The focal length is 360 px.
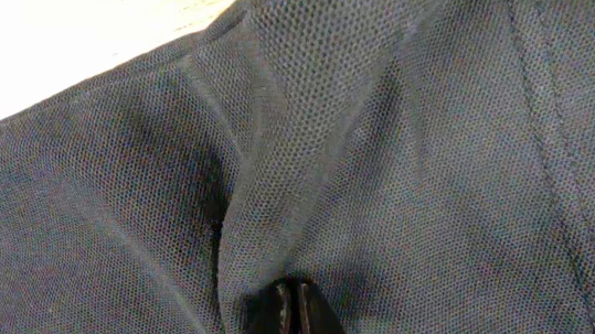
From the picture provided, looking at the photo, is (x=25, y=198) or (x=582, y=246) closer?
(x=582, y=246)

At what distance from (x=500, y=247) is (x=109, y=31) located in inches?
4.58

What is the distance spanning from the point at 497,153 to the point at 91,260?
118 millimetres

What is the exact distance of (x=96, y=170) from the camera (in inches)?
3.83

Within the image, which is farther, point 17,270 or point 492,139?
point 17,270

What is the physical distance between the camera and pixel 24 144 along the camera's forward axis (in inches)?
4.03

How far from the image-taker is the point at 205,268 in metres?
0.098

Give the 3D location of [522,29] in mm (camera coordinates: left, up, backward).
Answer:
(-51, 31, -80)

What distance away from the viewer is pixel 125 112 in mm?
96

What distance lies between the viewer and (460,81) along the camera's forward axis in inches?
3.37

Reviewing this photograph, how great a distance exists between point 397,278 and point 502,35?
0.064 metres

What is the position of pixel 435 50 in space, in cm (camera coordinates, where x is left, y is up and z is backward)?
(-3.4, 2.8, -8.6)

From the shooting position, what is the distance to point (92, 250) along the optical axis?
0.109 m

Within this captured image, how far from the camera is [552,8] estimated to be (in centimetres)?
8.0

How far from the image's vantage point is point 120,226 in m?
0.101

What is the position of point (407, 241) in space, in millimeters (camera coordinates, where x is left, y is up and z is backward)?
(-29, -19, -92)

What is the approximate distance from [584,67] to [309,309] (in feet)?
0.270

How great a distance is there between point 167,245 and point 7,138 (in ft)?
0.187

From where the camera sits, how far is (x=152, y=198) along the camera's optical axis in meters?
0.096

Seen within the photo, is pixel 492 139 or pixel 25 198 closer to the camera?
pixel 492 139

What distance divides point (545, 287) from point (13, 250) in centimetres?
15.3
